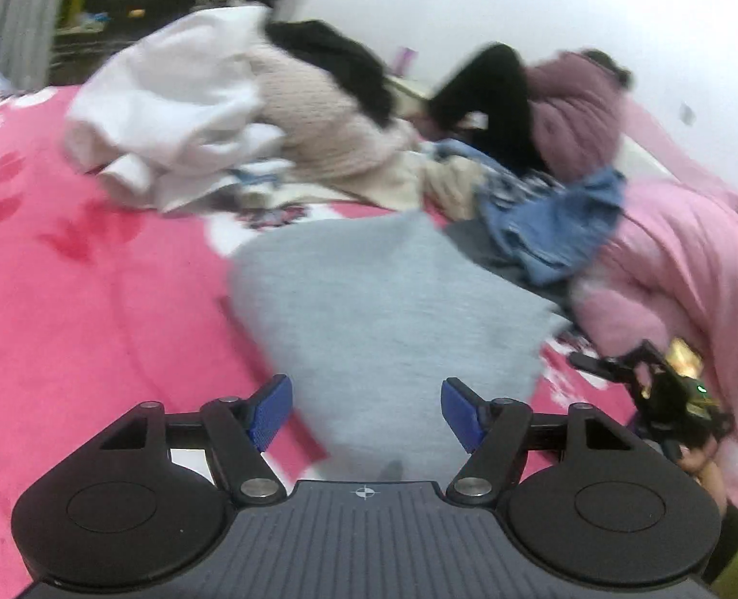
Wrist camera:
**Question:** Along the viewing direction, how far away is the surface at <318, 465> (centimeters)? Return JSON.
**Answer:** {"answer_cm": 21.8}

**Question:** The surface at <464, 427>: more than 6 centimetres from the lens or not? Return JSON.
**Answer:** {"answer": true}

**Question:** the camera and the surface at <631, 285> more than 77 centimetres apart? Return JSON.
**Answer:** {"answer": false}

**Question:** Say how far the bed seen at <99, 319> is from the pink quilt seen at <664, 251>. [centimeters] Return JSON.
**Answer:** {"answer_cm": 65.9}

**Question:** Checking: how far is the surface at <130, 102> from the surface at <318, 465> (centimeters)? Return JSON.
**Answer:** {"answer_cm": 44.7}

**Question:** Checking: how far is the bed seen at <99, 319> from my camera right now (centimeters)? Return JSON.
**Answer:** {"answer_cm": 21.6}

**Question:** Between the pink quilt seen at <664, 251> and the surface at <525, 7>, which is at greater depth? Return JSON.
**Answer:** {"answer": "surface at <525, 7>"}

